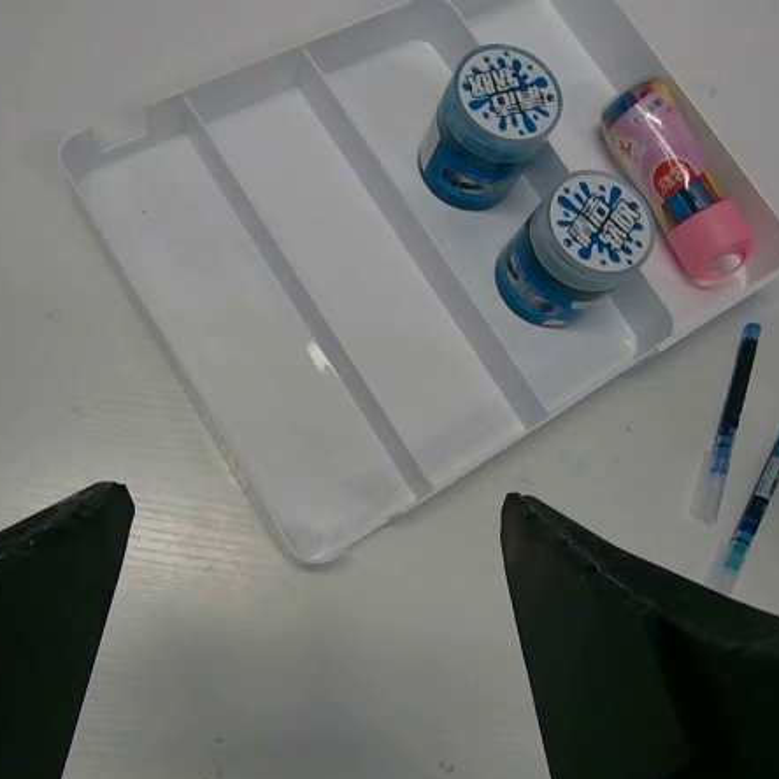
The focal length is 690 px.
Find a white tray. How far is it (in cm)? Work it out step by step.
Location: (351, 355)
Edges: (314, 40), (552, 417)
Apparent span = √((552 − 314)² + (417 − 40)²) = 446 px
Actual span ≈ 27.1 cm
Depth = focal length × actual span ÷ apparent span = 690 × 27.1 ÷ 446 = 41.9 cm
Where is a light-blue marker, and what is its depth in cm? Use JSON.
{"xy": [727, 571], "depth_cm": 40.9}
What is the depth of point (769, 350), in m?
0.45
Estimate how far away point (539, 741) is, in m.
0.37
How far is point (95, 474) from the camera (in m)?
0.36
